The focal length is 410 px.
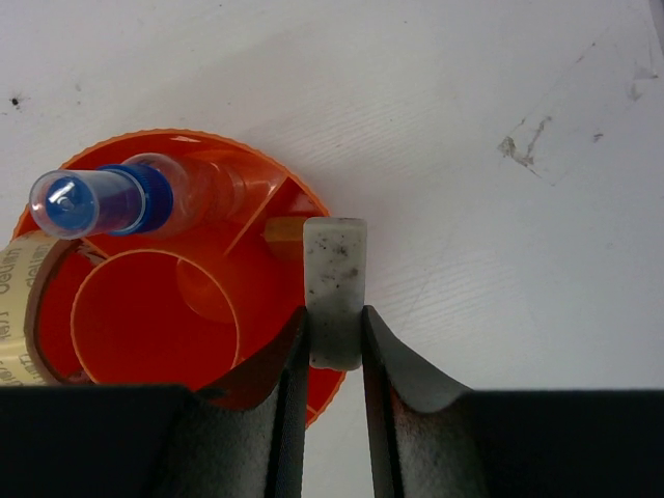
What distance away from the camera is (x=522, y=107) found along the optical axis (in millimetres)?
246

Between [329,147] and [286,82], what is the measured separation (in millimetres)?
46

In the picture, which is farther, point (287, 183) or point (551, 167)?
point (551, 167)

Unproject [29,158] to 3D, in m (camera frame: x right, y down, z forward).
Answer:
(-0.193, -0.060, 0.250)

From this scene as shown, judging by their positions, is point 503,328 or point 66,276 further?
point 503,328

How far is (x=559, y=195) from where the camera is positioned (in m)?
0.256

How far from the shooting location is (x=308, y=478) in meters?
0.291

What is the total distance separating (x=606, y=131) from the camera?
0.249m

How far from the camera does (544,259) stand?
0.863 ft

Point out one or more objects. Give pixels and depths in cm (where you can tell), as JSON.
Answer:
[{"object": "speckled beige eraser", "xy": [333, 280], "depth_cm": 13.4}, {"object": "round orange tub", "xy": [156, 136], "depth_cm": 16.0}, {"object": "blue highlighter", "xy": [104, 198], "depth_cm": 10.4}, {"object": "beige tape ring", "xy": [23, 301]}]

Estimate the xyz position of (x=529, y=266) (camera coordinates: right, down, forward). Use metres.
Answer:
(0.123, 0.007, 0.264)

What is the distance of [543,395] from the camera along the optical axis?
1.32 inches

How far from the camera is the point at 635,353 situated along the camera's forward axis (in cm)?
27.5

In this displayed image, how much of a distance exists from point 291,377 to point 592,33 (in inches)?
10.62

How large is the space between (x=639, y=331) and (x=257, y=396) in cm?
29.5

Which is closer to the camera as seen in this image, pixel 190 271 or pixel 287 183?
pixel 287 183

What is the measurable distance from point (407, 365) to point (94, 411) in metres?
0.069

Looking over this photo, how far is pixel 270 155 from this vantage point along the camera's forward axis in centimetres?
25.1
